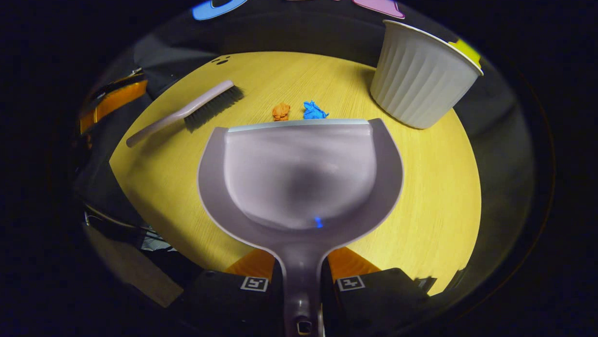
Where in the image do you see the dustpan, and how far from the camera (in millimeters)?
(299, 172), 175 millimeters

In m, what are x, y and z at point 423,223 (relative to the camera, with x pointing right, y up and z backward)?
(0.198, -0.098, -0.171)

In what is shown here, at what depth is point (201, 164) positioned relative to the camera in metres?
0.14

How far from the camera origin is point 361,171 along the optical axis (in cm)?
16.7

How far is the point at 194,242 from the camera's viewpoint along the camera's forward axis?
0.565 feet

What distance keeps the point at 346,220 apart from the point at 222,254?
0.576 feet

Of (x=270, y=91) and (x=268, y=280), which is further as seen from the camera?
(x=270, y=91)

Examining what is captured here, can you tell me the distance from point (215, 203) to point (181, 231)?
0.14 m

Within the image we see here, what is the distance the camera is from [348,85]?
0.33m

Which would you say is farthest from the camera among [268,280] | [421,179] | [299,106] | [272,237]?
[299,106]

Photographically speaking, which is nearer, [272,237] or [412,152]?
[272,237]

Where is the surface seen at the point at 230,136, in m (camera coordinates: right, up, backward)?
(-0.089, 0.047, -0.185)

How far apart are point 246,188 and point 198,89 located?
0.47m

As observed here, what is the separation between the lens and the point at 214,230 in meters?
0.18

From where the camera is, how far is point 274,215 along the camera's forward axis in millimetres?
160

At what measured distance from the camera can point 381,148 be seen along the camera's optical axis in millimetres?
161

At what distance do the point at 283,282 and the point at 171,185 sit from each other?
27.6cm

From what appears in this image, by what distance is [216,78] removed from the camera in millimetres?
387
